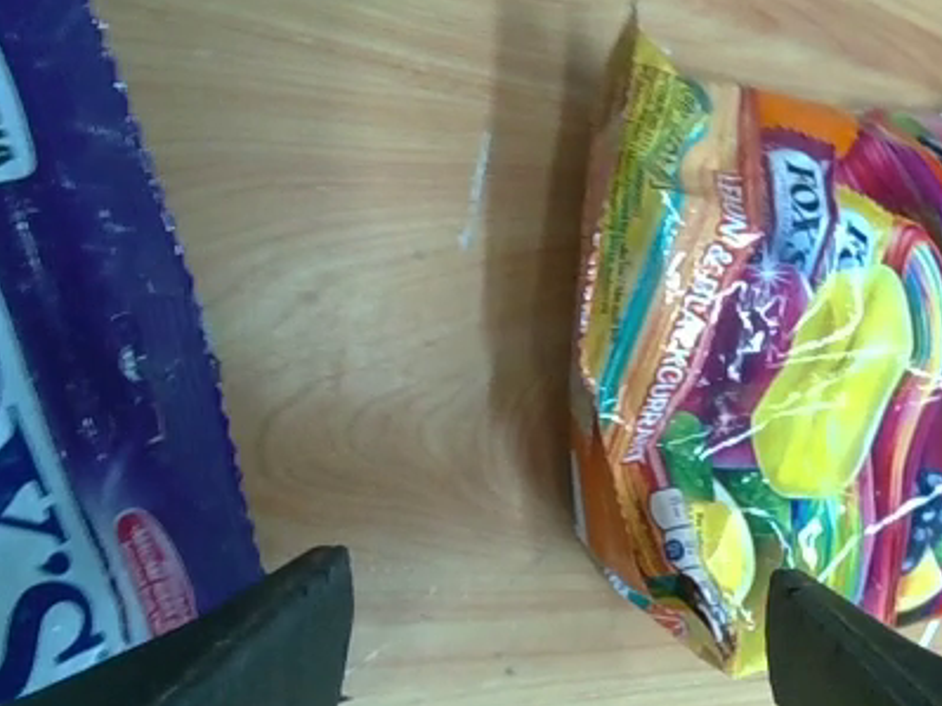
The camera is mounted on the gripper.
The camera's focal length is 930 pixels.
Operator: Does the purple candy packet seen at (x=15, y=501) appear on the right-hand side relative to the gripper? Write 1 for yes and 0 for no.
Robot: 0
